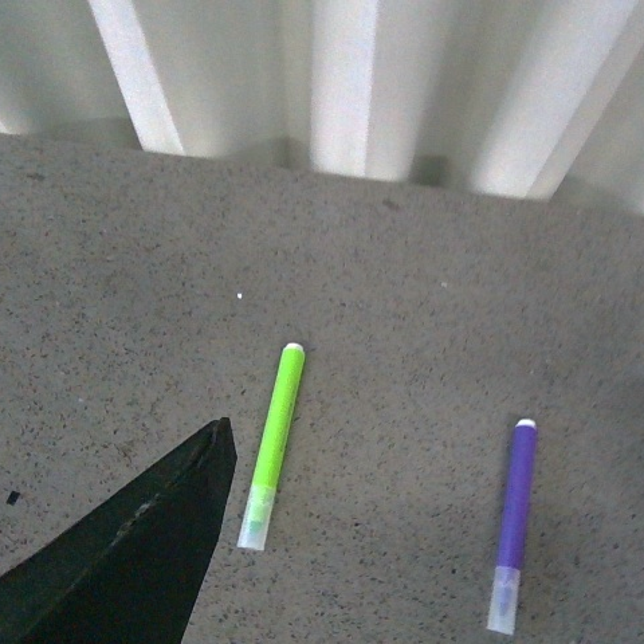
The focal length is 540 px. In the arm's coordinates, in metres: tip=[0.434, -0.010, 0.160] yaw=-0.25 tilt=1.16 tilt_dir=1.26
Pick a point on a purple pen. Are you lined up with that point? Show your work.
Purple pen: at (514, 517)
Where the gripper would land, going straight down: (344, 626)
Offset right in the image ≈ 0.104 m
Offset up in the image ≈ 0.063 m
Image right, in the arm's axes = (cos(yaw), sin(yaw)) = (cos(-0.25), sin(-0.25)) = (0.969, -0.247)
Image up, in the arm's axes = (-sin(yaw), cos(yaw)) = (0.247, 0.969)
Move = offset right * image right + offset up * image up = 0.104 * (0.969, -0.247) + 0.063 * (0.247, 0.969) = (0.116, 0.035) m
Target = tip + move = (0.434, -0.010) + (0.116, 0.035) = (0.550, 0.025) m
Distance to move = sqrt(0.116^2 + 0.035^2) = 0.121 m
Lined up (within 0.02 m)? 0.121 >= 0.02, so no
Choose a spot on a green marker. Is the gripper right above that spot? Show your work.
Green marker: at (270, 456)
Where the gripper would land, going straight down: (344, 626)
Offset right in the image ≈ -0.054 m
Offset up in the image ≈ 0.090 m
Image right, in the arm's axes = (cos(yaw), sin(yaw)) = (cos(-0.25), sin(-0.25)) = (0.969, -0.247)
Image up, in the arm's axes = (-sin(yaw), cos(yaw)) = (0.247, 0.969)
Move = offset right * image right + offset up * image up = -0.054 * (0.969, -0.247) + 0.090 * (0.247, 0.969) = (-0.030, 0.101) m
Target = tip + move = (0.434, -0.010) + (-0.030, 0.101) = (0.404, 0.091) m
Distance to move = sqrt((-0.030)^2 + 0.101^2) = 0.105 m
Lined up (within 0.02 m)? 0.105 >= 0.02, so no
